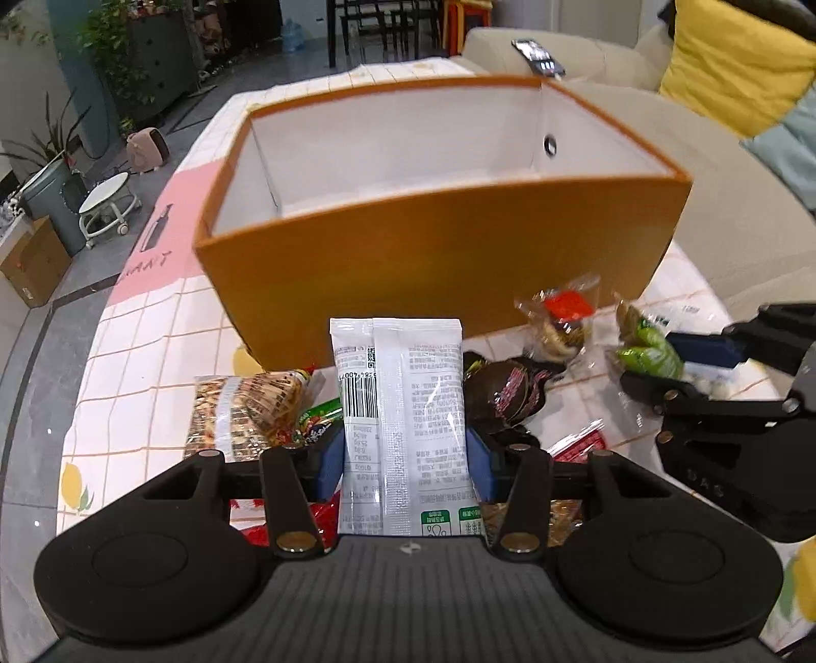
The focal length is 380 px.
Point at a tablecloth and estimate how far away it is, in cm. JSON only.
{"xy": [133, 327], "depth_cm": 27.9}
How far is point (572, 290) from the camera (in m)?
0.220
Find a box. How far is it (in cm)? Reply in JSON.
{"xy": [434, 264], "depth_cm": 19.5}
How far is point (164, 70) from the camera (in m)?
1.945
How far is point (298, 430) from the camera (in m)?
0.206
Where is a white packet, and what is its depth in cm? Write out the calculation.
Position in the image: (403, 404)
Edge pixels: (344, 429), (465, 423)
Size in pixels = sqrt((465 - 344)^2 + (429 - 423)^2) = 121 px
True size: about 4.7 cm
Depth = focal length * true size / size in pixels = 380 * 4.7 / 121 = 14.8 cm
